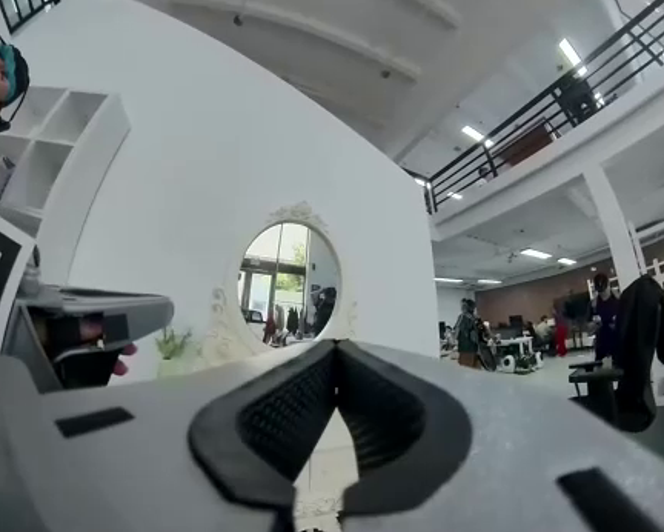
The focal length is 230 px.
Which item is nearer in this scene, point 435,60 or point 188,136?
point 188,136

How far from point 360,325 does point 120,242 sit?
1115mm

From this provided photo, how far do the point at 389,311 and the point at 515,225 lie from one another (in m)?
3.479

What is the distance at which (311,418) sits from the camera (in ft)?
0.319

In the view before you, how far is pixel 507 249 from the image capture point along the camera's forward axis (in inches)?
169.31

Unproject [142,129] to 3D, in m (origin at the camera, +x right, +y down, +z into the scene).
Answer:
(-0.990, -0.656, 0.861)

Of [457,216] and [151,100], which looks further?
[457,216]

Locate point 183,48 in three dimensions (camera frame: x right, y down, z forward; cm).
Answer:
(-106.3, -145.7, 101.1)

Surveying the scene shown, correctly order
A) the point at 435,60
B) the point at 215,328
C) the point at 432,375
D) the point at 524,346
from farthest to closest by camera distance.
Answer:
1. the point at 524,346
2. the point at 435,60
3. the point at 215,328
4. the point at 432,375

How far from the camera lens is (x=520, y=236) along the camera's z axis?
366.7 cm

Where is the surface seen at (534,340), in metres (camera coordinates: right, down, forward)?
(5.272, 2.172, 4.934)

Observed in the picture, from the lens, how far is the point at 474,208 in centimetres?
294.4

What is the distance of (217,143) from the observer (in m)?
0.992

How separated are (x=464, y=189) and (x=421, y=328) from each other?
3.048 m

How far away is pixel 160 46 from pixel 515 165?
376.6cm

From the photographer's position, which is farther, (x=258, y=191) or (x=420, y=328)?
(x=420, y=328)

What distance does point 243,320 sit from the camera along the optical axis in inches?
34.89

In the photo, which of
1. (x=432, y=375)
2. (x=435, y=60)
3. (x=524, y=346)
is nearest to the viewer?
(x=432, y=375)

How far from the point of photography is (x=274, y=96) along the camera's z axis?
120.0 cm

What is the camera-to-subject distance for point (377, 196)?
52.17 inches

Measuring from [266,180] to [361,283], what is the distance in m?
0.687

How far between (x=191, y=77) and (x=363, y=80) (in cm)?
426.3

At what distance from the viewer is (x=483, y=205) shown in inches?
109.92
